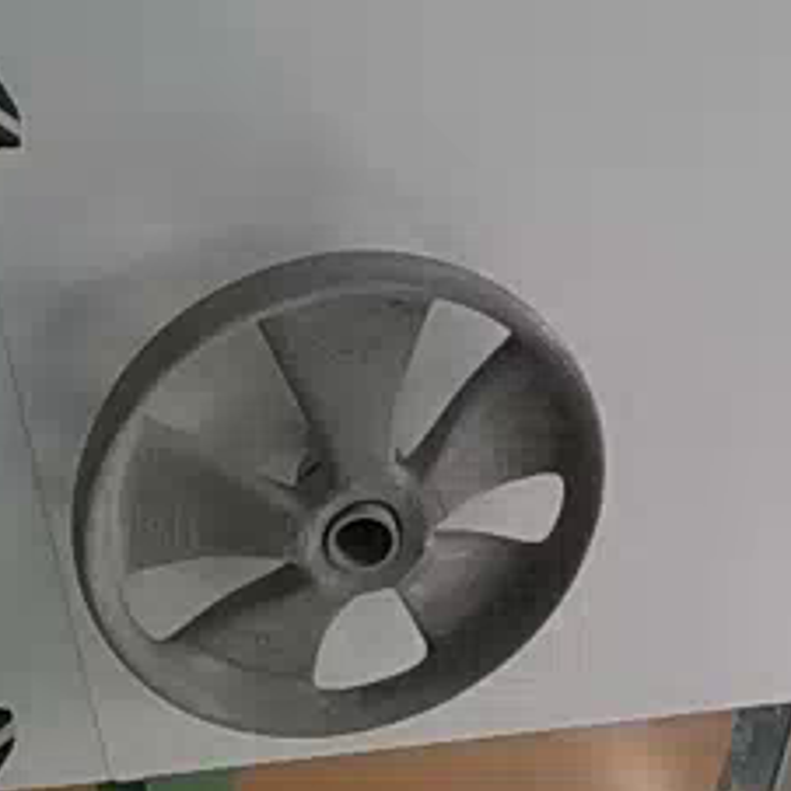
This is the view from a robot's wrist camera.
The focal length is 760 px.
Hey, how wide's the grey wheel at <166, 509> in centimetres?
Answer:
Approximately 27.0 centimeters
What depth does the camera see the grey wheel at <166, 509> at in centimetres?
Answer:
Approximately 38.2 centimeters
